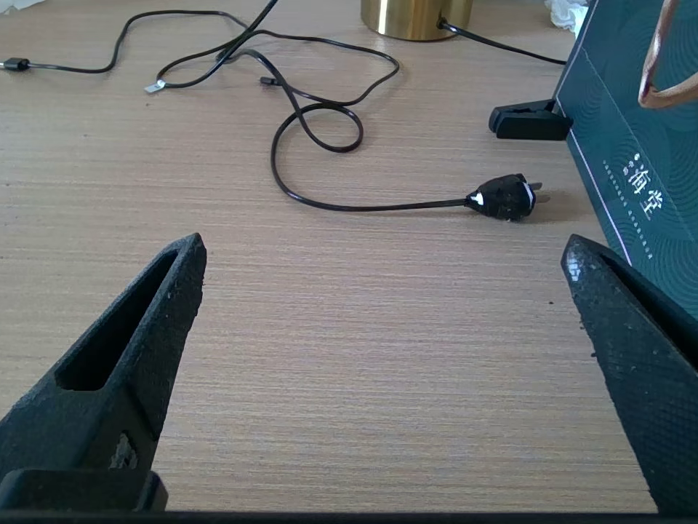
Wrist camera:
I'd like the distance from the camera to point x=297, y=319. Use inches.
11.5

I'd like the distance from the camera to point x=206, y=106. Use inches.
16.9

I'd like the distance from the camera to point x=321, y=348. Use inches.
11.0

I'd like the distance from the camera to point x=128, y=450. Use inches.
2.9

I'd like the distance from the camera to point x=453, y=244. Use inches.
13.3

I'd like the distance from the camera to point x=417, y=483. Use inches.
9.2

